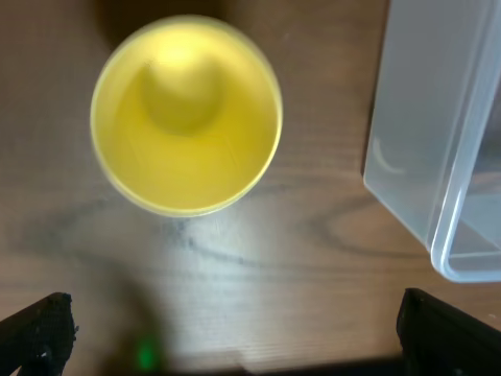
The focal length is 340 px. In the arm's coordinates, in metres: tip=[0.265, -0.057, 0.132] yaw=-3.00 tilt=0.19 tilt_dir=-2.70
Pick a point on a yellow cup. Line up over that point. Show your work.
Yellow cup: at (186, 116)
Spot straight below the gripper: (203, 214)
Gap right in the image ~ -0.002 m
Gap up in the image ~ 0.028 m
Image right, in the arm's axes = (cos(yaw), sin(yaw)) = (cos(-3.00), sin(-3.00)) = (-0.990, -0.141)
Image up, in the arm's axes = (-sin(yaw), cos(yaw)) = (0.141, -0.990)
Move = gap right * image right + gap up * image up = -0.002 * (-0.990, -0.141) + 0.028 * (0.141, -0.990) = (0.006, -0.027) m
Goal = tip + move = (0.265, -0.057) + (0.006, -0.027) = (0.271, -0.084) m
Length of the move = sqrt(0.006**2 + (-0.027)**2) = 0.028 m
Lined up before the move (within 0.02 m)? 0.028 >= 0.02, so no
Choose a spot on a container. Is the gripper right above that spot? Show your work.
Container: at (461, 173)
Spot straight below the gripper: (203, 214)
Gap right in the image ~ 0.120 m
Gap up in the image ~ 0.014 m
Image right, in the arm's axes = (cos(yaw), sin(yaw)) = (cos(-3.00), sin(-3.00)) = (-0.990, -0.141)
Image up, in the arm's axes = (-sin(yaw), cos(yaw)) = (0.141, -0.990)
Move = gap right * image right + gap up * image up = 0.120 * (-0.990, -0.141) + 0.014 * (0.141, -0.990) = (-0.117, -0.031) m
Goal = tip + move = (0.265, -0.057) + (-0.117, -0.031) = (0.148, -0.088) m
Length of the move = sqrt((-0.117)**2 + (-0.031)**2) = 0.121 m
Lined up (within 0.02 m)? 0.121 >= 0.02, so no
